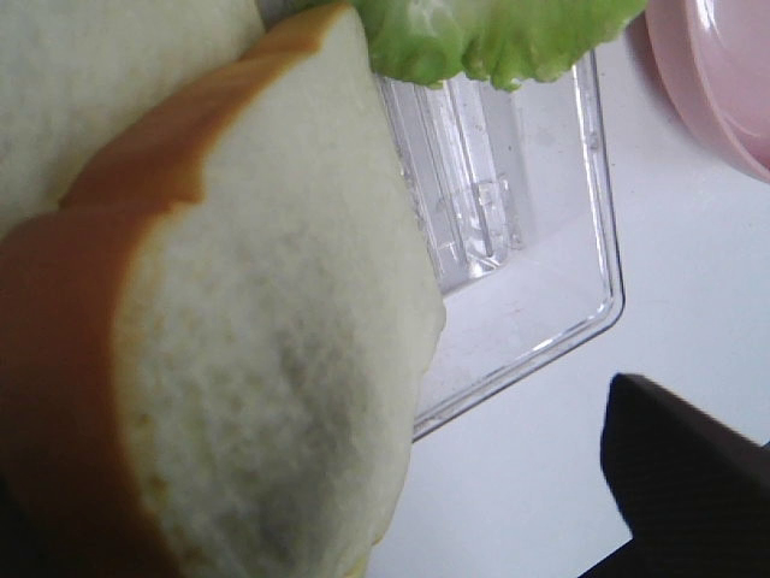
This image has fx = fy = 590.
When the lettuce @ 503,42 is dragged toward the photo's centre, which side of it leads, left or right?

left

If a bug swapped left and right in a detector, which object would it wrongly call the right one, the bread slice @ 87,65 or the lettuce @ 503,42?

the bread slice

If a portrait-mode effect kept the foreground crisp and blurred the background, which of the lettuce @ 503,42 or the bread slice @ 87,65 would end up blurrier?

the lettuce

Would the lettuce @ 503,42 lead if the bread slice @ 87,65 and the lettuce @ 503,42 got reeled in toward the camera together?

no

